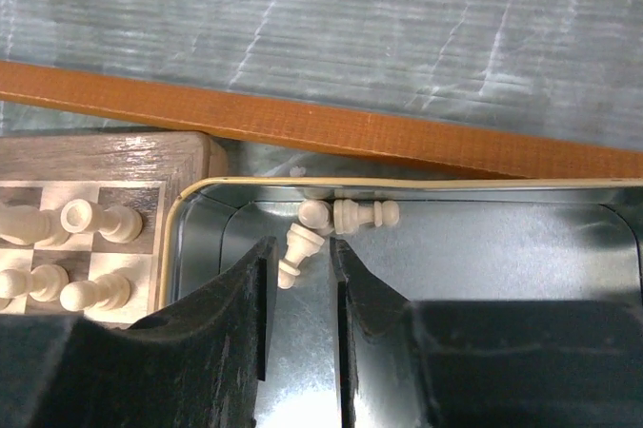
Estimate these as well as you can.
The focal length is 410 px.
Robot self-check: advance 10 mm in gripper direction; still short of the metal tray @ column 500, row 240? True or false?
True.
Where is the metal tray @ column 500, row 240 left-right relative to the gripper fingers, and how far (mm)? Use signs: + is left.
-85
